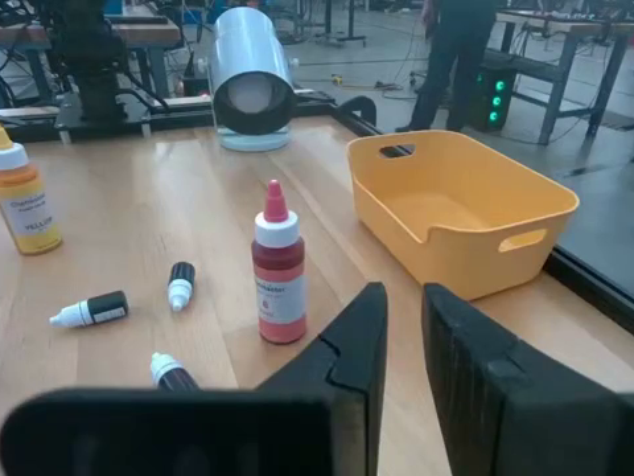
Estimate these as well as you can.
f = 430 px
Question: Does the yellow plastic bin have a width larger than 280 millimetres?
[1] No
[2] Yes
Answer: 1

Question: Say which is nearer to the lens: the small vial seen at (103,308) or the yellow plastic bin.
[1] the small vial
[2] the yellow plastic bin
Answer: 1

